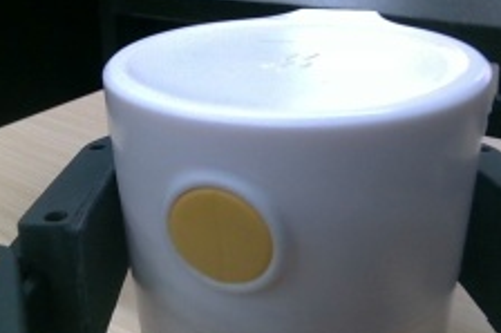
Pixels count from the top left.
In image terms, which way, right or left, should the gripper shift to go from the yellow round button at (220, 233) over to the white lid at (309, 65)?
right
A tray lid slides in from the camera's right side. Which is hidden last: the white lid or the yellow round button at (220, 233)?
the yellow round button
